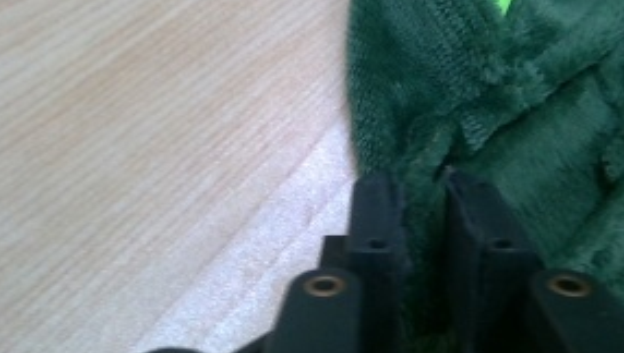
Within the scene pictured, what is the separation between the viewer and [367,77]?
0.102 m

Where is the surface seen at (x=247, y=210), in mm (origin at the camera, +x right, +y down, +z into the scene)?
(-15, 8, 114)

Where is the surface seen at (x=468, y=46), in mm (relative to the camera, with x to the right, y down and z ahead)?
(32, -27, 95)

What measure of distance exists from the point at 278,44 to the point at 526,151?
70 mm

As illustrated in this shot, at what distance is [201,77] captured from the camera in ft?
0.410

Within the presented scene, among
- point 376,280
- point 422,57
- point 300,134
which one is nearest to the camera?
point 376,280

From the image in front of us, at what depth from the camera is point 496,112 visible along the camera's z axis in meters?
0.095

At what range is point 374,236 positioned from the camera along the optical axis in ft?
0.243

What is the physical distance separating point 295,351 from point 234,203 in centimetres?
6.2

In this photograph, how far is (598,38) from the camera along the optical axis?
0.097m

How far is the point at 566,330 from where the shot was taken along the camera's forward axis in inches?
2.21

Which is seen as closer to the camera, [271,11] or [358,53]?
[358,53]

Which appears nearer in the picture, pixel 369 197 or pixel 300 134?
pixel 369 197

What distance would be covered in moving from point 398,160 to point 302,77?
0.135ft

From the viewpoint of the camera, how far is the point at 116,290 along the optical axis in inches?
4.28

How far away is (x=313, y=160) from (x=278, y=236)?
0.068ft

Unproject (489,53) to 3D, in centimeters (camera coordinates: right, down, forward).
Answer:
(3.7, -2.6, 9.5)

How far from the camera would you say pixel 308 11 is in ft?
0.430

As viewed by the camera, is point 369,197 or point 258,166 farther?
point 258,166

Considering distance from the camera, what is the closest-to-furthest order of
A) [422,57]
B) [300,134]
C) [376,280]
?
[376,280], [422,57], [300,134]

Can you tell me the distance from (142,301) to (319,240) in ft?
0.133

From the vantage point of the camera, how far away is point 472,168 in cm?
9.6
